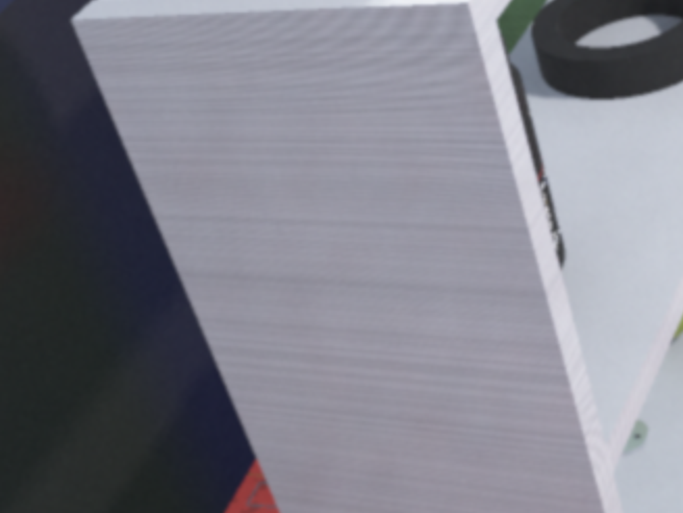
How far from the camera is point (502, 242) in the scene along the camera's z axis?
53.1 centimetres

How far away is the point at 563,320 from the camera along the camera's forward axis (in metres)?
0.55

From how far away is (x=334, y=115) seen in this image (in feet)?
1.74

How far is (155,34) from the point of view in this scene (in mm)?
543

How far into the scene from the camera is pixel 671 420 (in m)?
0.89

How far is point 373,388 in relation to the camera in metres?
0.61

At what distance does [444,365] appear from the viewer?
583 millimetres
